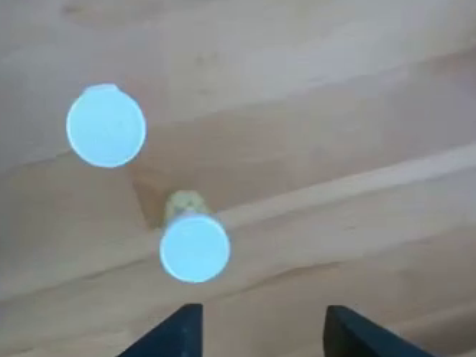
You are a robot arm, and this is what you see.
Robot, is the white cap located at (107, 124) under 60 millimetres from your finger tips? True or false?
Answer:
false
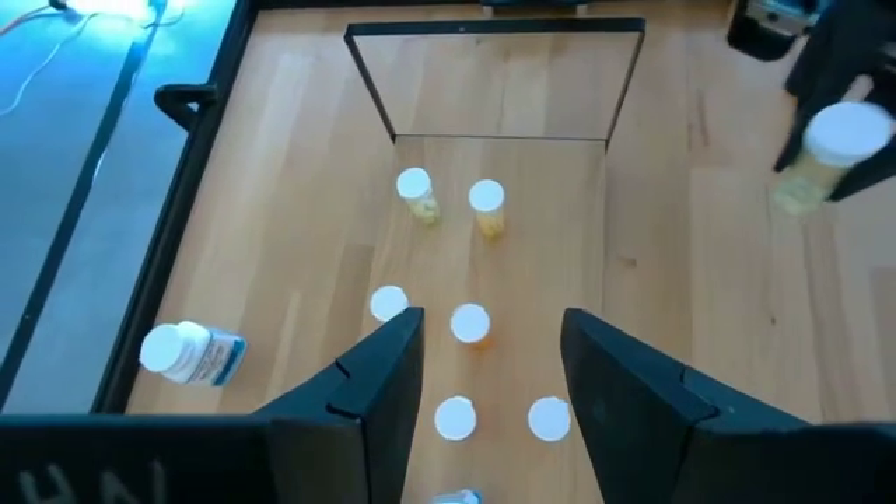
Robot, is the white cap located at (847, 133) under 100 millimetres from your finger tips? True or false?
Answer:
false
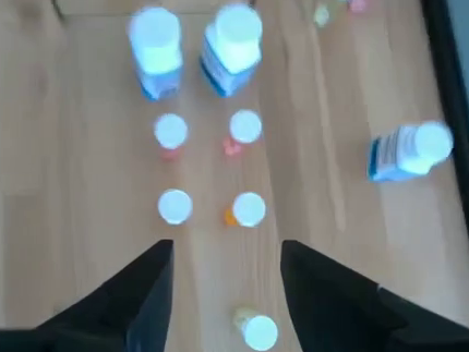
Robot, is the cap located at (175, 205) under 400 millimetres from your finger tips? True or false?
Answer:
true
